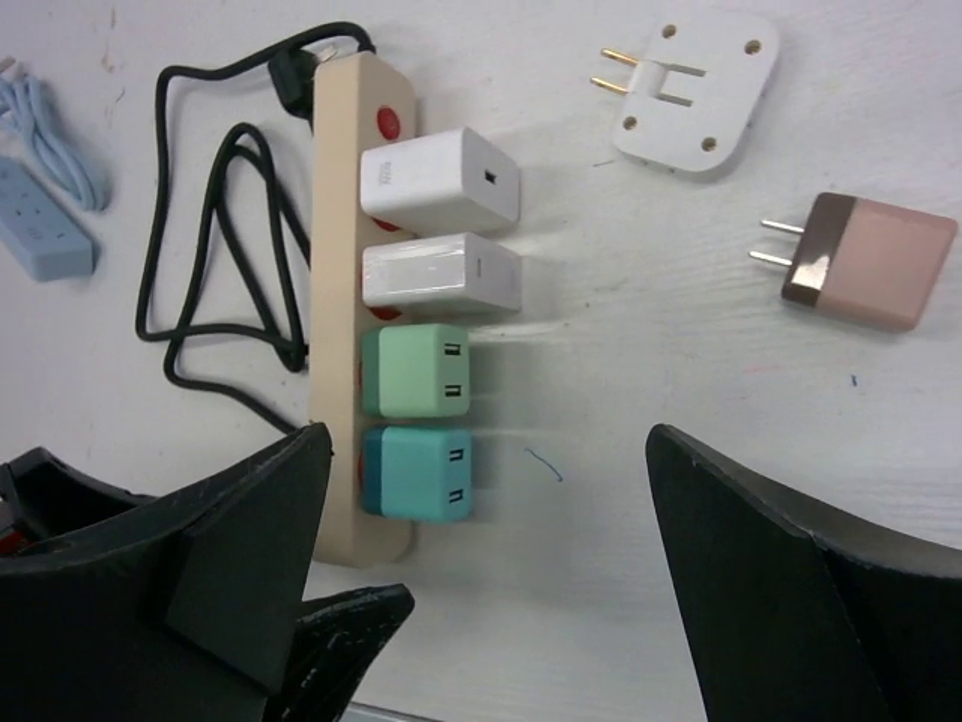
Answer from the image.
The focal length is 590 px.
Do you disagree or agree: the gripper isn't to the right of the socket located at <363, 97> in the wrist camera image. disagree
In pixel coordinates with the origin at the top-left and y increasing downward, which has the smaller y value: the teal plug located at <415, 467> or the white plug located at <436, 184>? the white plug
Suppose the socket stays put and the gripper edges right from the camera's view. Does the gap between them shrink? no
